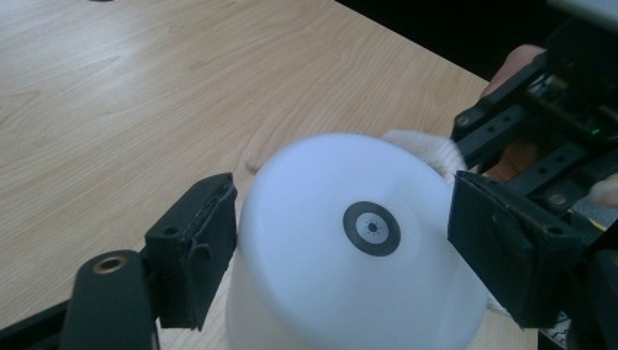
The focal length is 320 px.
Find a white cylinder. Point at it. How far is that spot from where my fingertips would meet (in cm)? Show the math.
Where the fingertips would meet: at (337, 193), depth ≈ 11.2 cm
White cylinder: at (354, 280), depth ≈ 9.0 cm
Ahead = object depth − fingertip depth = 9.0 − 11.2 = -2.2 cm
Right of the fingertips ≈ 0.3 cm
Down from the fingertips ≈ 2.4 cm
Straight-line distance = √(ahead² + right² + down²) = √((-2.2)² + 0.3² + 2.4²) = 3.3 cm
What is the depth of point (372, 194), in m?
0.109
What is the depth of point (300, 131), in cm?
28.5
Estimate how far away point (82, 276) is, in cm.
6.0
